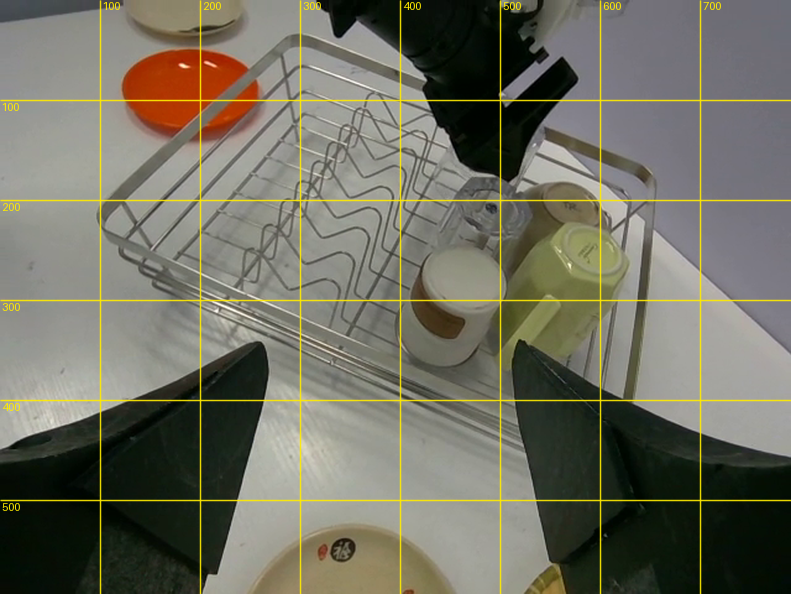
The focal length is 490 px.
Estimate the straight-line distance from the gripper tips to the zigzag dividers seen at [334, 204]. Around 401 millimetres
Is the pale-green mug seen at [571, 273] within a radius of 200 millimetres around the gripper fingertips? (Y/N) N
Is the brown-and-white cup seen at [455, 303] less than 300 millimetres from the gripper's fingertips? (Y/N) Y
